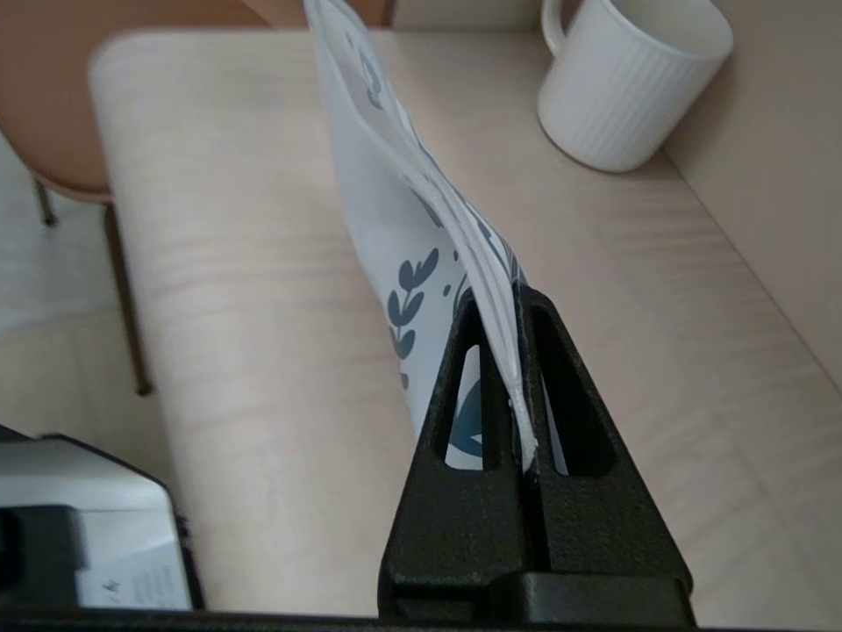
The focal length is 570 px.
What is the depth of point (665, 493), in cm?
26.5
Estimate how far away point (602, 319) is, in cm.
32.0
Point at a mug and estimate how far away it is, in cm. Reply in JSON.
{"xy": [641, 51], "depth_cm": 32.0}
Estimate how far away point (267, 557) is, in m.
0.206
